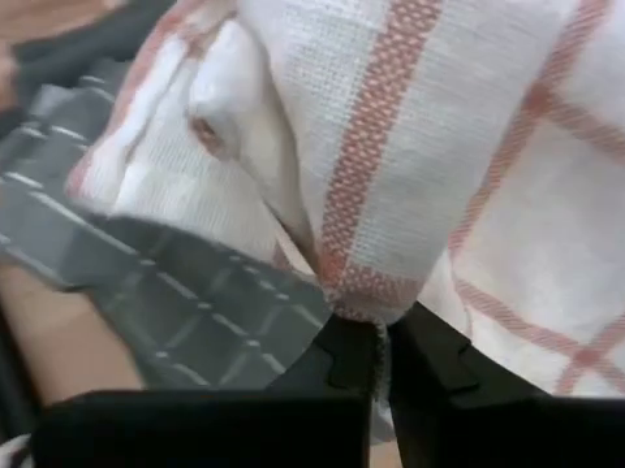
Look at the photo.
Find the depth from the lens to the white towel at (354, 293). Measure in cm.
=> 8.5 cm.
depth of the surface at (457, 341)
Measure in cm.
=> 7.3 cm.
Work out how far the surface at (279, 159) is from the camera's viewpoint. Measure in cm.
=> 9.5 cm.
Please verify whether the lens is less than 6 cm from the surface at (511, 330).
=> No.
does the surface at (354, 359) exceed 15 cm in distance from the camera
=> No.
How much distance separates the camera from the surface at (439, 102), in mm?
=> 77 mm.
